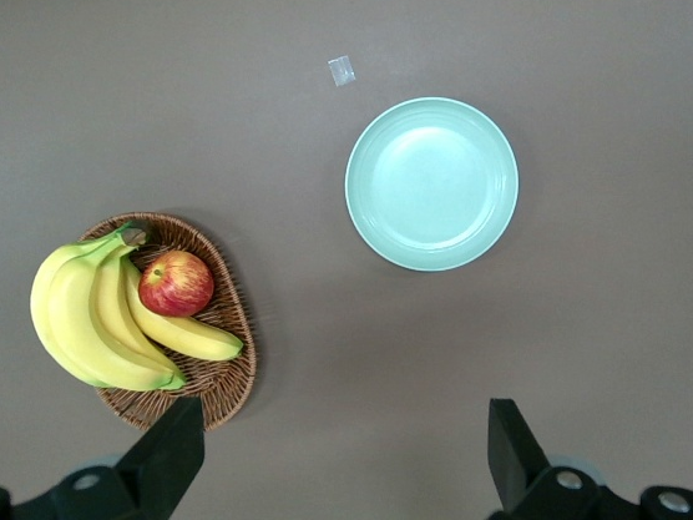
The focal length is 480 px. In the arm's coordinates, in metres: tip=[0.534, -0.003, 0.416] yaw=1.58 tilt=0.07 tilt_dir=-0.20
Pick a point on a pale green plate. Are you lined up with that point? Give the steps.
Pale green plate: at (430, 170)
Spot straight below the gripper: (374, 223)
Offset right in the image ≈ 0.067 m
Offset up in the image ≈ 0.060 m
Image right, in the arm's axes = (cos(yaw), sin(yaw)) = (cos(1.58), sin(1.58)) = (-0.009, 1.000)
Image up, in the arm's axes = (-sin(yaw), cos(yaw)) = (-1.000, -0.009)
Move = offset right × image right + offset up × image up = 0.067 × (-0.009, 1.000) + 0.060 × (-1.000, -0.009) = (-0.061, 0.066) m
Target = tip + move = (0.534, -0.003) + (-0.061, 0.066) = (0.473, 0.063) m
Length of the move = √((-0.061)² + 0.066²) = 0.090 m
Lined up (within 0.02 m)? 0.090 ≥ 0.02, so no
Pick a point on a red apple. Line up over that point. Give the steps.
Red apple: at (176, 286)
Spot straight below the gripper: (374, 223)
Offset right in the image ≈ -0.215 m
Offset up in the image ≈ -0.056 m
Image right, in the arm's axes = (cos(yaw), sin(yaw)) = (cos(1.58), sin(1.58)) = (-0.009, 1.000)
Image up, in the arm's axes = (-sin(yaw), cos(yaw)) = (-1.000, -0.009)
Move = offset right × image right + offset up × image up = -0.215 × (-0.009, 1.000) + (-0.056) × (-1.000, -0.009) = (0.058, -0.214) m
Target = tip + move = (0.534, -0.003) + (0.058, -0.214) = (0.592, -0.217) m
Length of the move = √(0.058² + (-0.214)²) = 0.222 m
Lined up already (within 0.02 m)? 0.222 ≥ 0.02, so no
